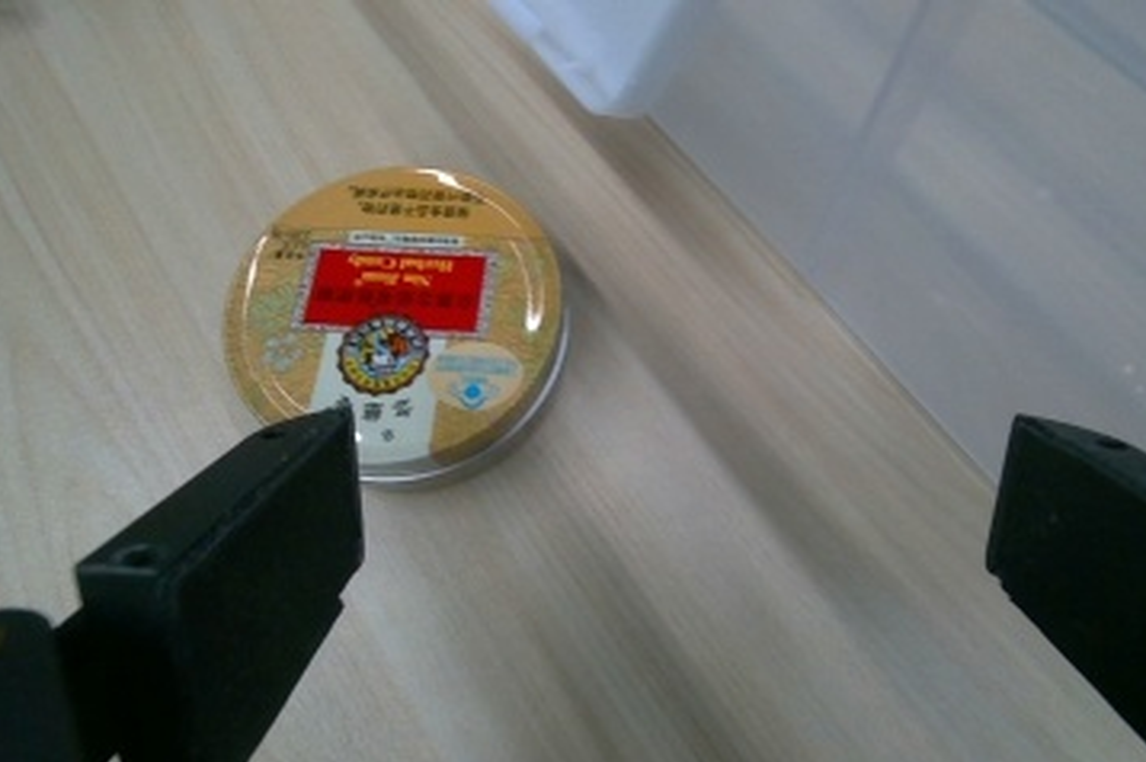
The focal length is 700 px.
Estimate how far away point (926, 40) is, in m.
0.205
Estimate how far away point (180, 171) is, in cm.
18.6
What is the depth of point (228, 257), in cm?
17.6
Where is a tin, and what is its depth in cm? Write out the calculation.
Location: (395, 321)
Edge pixels: (264, 237), (547, 401)
Apparent span = sqrt((547 - 264)^2 + (401 - 237)^2) = 327 px
Real span ≈ 7.1 cm
Depth = focal length * real span / apparent span = 700 * 7.1 / 327 = 15.2 cm
